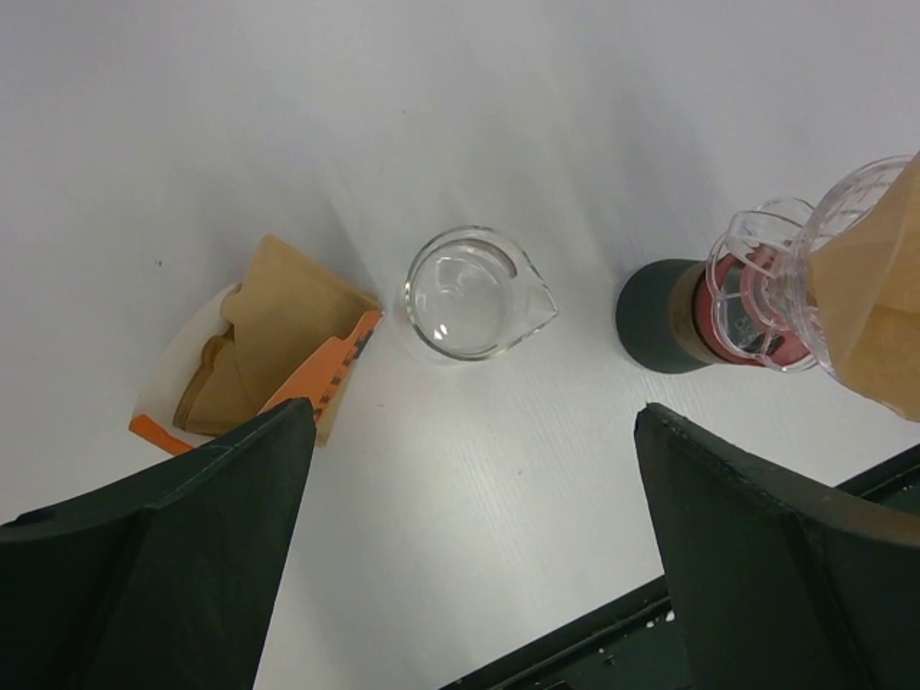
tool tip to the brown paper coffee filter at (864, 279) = 18.1 centimetres
